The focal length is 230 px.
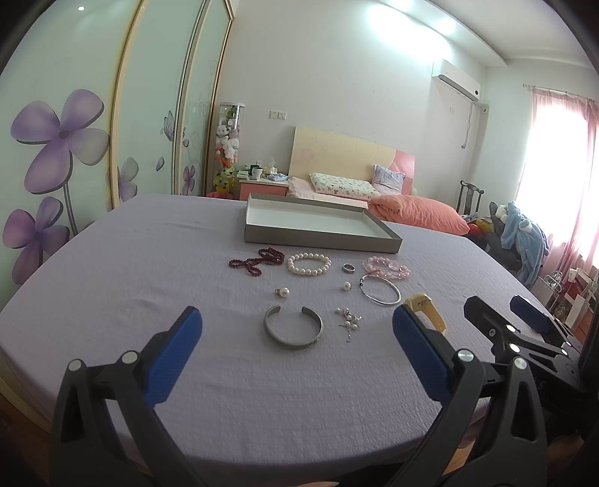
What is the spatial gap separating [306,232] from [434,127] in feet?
9.741

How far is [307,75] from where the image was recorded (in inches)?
76.26

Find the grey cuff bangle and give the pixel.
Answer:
[292, 328]

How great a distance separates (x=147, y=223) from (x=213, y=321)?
0.306m

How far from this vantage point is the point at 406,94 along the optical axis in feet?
6.897

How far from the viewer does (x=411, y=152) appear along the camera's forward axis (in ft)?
8.014

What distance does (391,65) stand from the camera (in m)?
1.921

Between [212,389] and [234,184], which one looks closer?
[212,389]

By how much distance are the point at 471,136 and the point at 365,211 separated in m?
3.296

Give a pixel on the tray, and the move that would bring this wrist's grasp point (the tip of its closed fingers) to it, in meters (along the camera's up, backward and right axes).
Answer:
[322, 240], offset (0.043, -0.297, 0.045)

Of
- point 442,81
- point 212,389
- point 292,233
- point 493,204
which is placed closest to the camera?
point 212,389

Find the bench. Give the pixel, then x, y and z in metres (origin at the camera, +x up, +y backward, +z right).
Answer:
(149, 269), at (-0.036, -0.285, -0.218)

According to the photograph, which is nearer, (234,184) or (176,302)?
(176,302)

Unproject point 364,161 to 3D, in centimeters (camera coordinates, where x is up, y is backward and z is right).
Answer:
(92.8, -237.3, 73.7)

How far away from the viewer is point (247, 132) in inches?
84.76

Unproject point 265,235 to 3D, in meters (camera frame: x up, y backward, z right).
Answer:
(0.016, -0.405, -0.058)

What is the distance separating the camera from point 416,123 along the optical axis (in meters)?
2.279

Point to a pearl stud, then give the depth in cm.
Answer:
(283, 292), 29.3 cm

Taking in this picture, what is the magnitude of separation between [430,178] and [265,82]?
7.706 feet

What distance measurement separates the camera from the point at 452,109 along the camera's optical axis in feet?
7.202

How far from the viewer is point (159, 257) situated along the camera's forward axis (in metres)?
0.316
